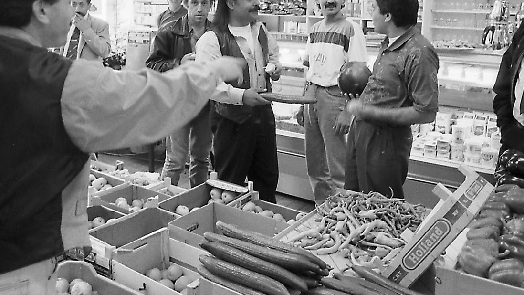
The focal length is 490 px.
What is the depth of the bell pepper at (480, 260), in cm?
126.1
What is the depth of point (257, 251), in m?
1.771
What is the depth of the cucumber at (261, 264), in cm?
177.4
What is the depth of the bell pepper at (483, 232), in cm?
141.4
